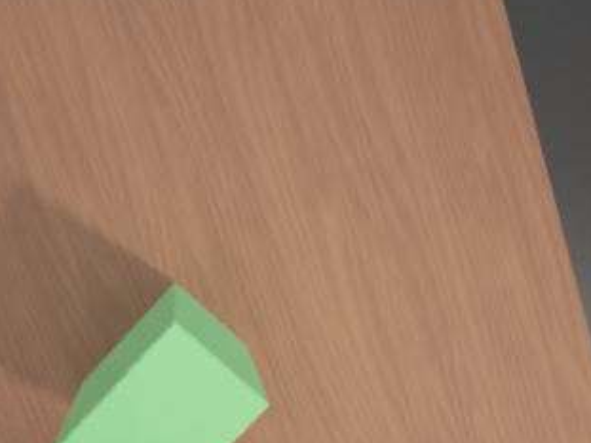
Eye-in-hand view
I need to know: is the block near <160, 409> nearer the camera than the surface at <103, 65> is?
Answer:
yep
Tell me the distance from the viewpoint to the surface at <424, 381>. [metres]
Answer:
0.251m
Compute the depth of the surface at <534, 314> in camera coordinates. [metres]
Answer:
0.259m
What depth would a depth sensor at the camera report for the surface at <56, 69> (metres)?
Answer:
0.209m
The surface at <386, 50> is how far from the camera (metres)?
Answer:
0.236m
Distance of the surface at <424, 381> relative to the block near <160, 409> (metres)?
Answer:
0.129m
